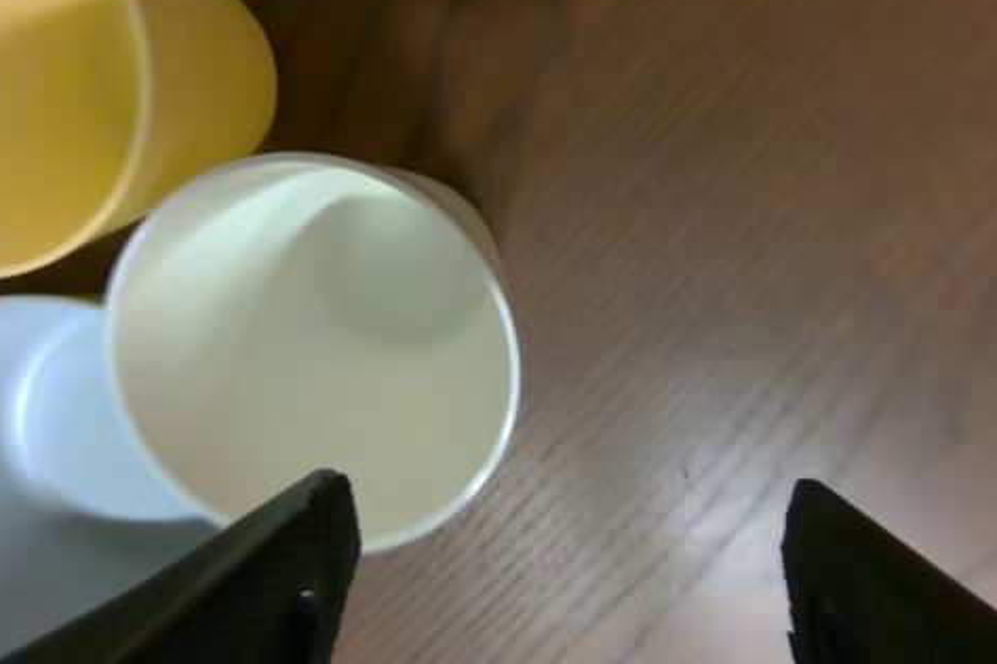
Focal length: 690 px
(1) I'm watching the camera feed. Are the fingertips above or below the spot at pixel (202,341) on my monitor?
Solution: In the picture, the fingertips are below the spot at pixel (202,341).
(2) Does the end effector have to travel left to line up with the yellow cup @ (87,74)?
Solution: yes
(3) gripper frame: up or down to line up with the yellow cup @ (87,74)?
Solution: Shift up.
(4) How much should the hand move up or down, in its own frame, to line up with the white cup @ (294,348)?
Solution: Go 0.020 m down.
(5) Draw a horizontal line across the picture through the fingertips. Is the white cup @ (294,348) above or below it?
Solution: In the picture, the white cup @ (294,348) is above the fingertips.
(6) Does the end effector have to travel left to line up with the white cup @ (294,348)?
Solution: yes
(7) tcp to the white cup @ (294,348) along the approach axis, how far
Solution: Around 0.085 m forward.
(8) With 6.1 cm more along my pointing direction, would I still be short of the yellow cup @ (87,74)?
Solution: yes
